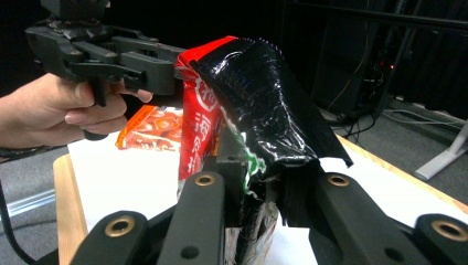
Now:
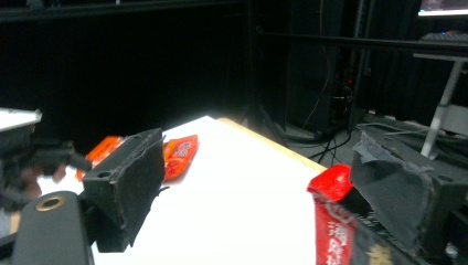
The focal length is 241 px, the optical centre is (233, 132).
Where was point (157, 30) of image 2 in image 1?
out of view
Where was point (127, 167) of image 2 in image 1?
on the gripper
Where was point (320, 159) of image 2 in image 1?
hidden
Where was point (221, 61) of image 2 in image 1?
[250, 31]
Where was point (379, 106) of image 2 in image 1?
[408, 93]
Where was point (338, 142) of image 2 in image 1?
[361, 127]
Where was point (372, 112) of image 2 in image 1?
[400, 98]
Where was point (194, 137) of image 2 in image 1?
hidden
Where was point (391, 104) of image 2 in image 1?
[422, 91]
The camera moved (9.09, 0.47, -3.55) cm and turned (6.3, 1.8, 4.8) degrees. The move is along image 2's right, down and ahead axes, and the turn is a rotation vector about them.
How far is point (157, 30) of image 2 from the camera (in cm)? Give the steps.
Match in image 1: out of view, so can't triangulate
Depth by eye ≈ 123.9 cm
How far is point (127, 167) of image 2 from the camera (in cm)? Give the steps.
Match in image 1: it moves with the camera, so can't triangulate
Depth by eye ≈ 7.0 cm
